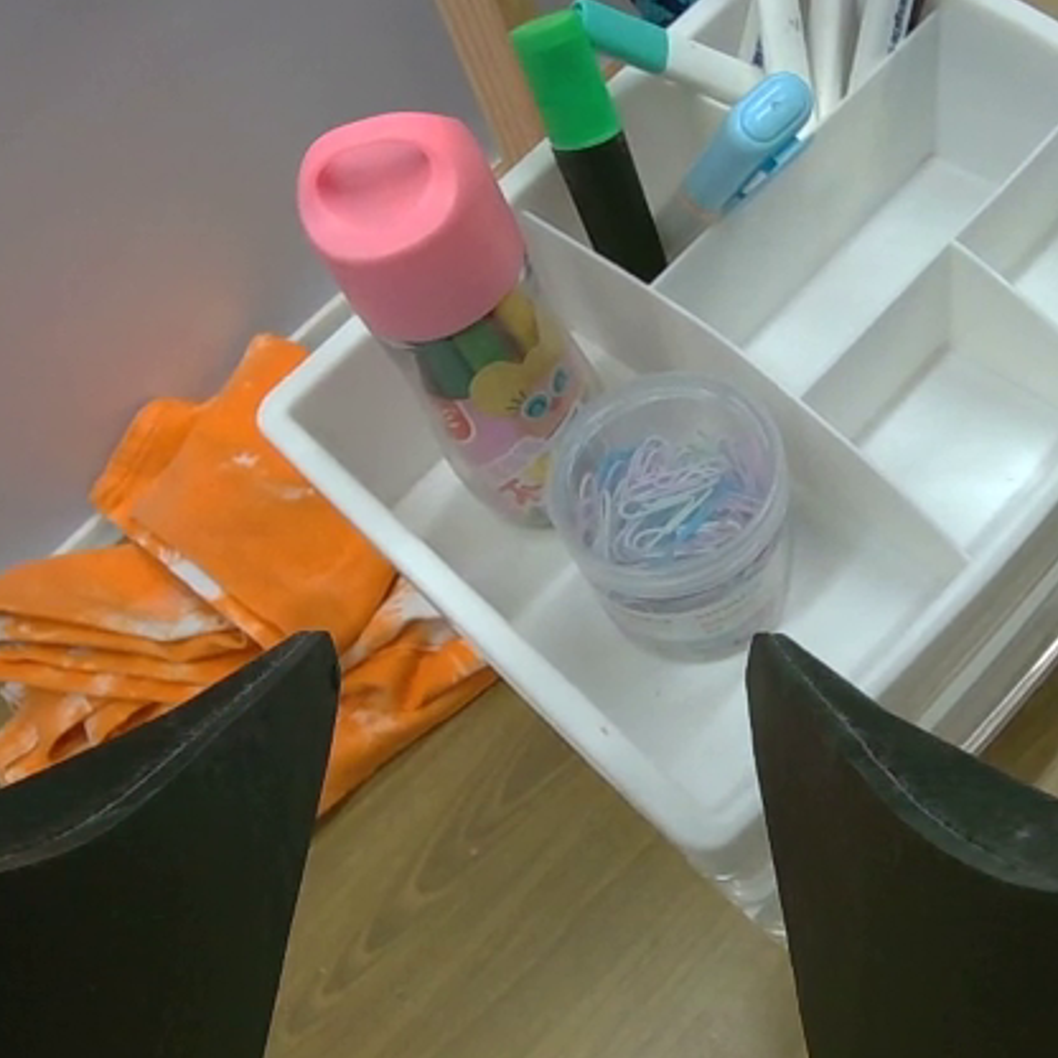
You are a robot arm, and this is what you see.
farther item, the pink-lidded tube at (403, 207) vs the orange cloth at (108, 634) ... the orange cloth
the pink-lidded tube at (403, 207) - width ... 37 mm
estimated 3D distance, the pink-lidded tube at (403, 207) to the green highlighter at (555, 47) ... 86 mm
the green highlighter at (555, 47) z distance from camera ... 258 mm
physical length of the pink-lidded tube at (403, 207) ... 92 mm
